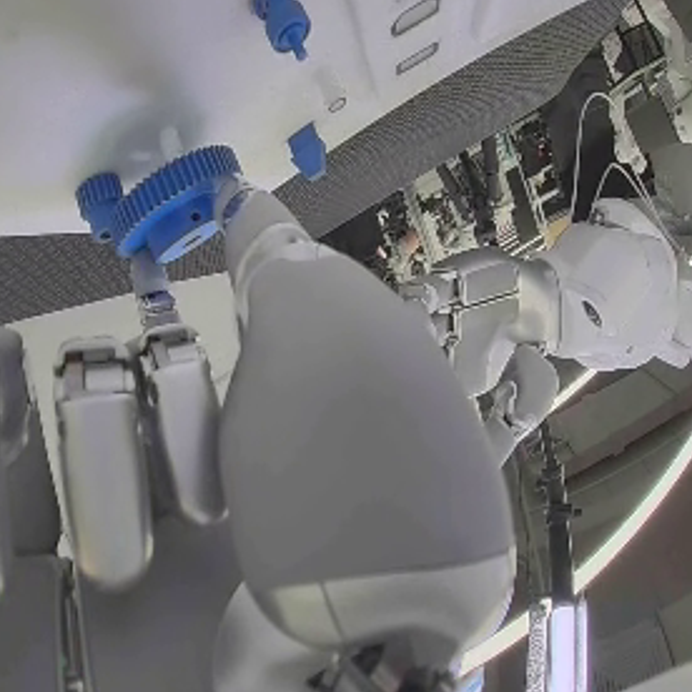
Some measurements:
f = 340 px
1. depth of the spot at (419, 3)
Report lengths in inches. Reply in plain English.
It's about 4.5 in away.
2. Estimate the distance from the camera to the spot at (99, 164). Report lengths in inches. Reply in plain English.
The spot at (99, 164) sits about 3.9 in away.
3. depth from camera for the spot at (344, 141)
Report lengths in inches. Reply in plain English.
9.3 in from the camera.
4. Estimate depth: the spot at (510, 327). Report lengths in inches. Reply in plain English.
Looks like 9.7 in.
5. What distance separates the spot at (46, 302) from the camera? Report lengths in inches. Reply in plain English.
Roughly 6.9 in.
6. Report the depth value at the spot at (500, 314). Report lengths in inches. Reply in plain English.
Its depth is about 9.6 in.
